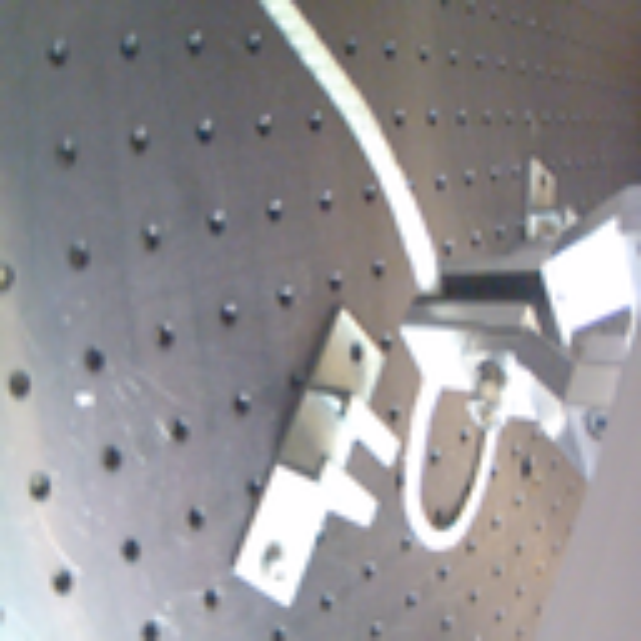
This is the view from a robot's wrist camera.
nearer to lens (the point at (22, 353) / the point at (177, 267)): point at (22, 353)
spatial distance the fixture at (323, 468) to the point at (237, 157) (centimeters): 9
